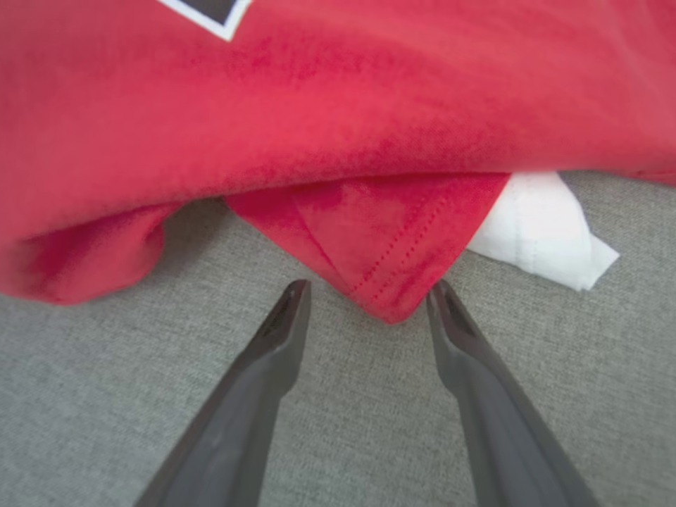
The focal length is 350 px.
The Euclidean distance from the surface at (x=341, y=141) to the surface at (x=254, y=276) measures 5.5 cm.
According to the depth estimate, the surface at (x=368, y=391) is 9.9 cm from the camera.
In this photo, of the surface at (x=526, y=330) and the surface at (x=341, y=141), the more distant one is the surface at (x=526, y=330).
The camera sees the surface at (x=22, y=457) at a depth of 10.8 cm.
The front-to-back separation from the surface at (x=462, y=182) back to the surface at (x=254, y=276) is 2.3 cm.
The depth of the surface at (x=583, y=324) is 9.7 cm.
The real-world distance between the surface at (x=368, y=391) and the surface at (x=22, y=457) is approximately 10.5 cm.
